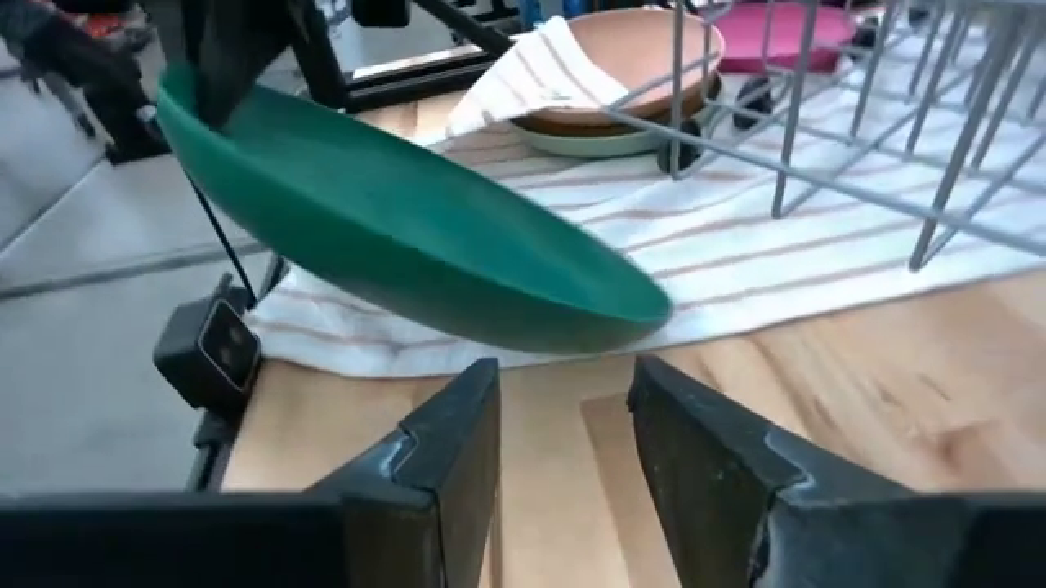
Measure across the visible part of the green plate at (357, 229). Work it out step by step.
Physical size ≈ 19.8 cm
Edges: (159, 117), (641, 336)
Size in the image = √((641 - 159)² + (336 - 117)²) = 529 px
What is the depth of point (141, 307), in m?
1.90
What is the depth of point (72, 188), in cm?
290.0
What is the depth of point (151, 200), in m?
2.58
